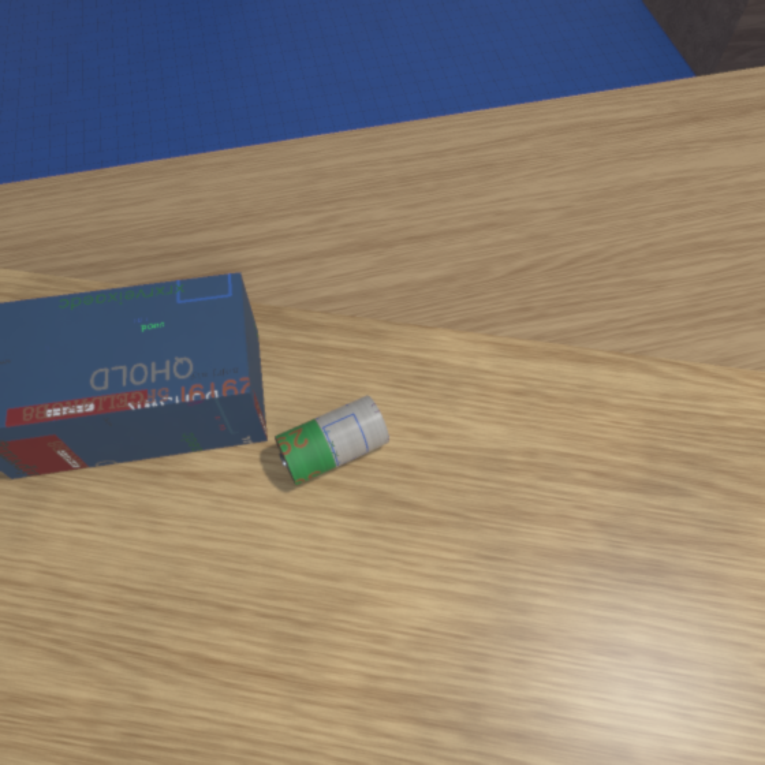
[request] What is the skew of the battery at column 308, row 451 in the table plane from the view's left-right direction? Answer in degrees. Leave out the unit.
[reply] 27
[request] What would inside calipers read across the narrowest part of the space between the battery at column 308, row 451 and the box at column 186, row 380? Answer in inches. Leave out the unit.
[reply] 0.3
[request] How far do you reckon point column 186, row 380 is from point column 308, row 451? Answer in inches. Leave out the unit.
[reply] 2.5
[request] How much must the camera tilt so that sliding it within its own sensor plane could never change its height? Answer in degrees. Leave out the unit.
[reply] 29
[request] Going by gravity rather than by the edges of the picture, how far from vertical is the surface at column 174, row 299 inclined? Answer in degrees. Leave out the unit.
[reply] 90
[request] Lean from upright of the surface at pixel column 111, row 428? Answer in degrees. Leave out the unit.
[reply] 0
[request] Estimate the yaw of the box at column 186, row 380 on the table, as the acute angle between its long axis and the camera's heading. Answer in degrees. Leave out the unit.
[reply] 80
